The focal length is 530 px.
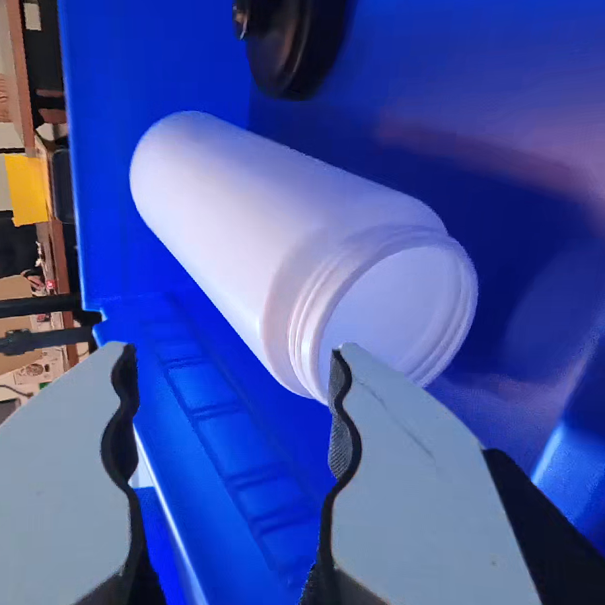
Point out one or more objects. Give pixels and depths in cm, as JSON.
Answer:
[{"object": "black lid", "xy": [294, 8], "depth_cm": 23.6}, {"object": "white bottle", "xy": [288, 248], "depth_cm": 15.5}, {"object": "blue bin", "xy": [563, 29], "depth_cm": 16.0}]

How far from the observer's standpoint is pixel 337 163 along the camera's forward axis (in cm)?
25.1

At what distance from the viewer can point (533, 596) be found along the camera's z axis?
0.066 meters

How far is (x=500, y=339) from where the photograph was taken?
0.584ft

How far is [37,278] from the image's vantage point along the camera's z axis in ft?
6.594

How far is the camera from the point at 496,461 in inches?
3.56

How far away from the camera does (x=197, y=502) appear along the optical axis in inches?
7.18
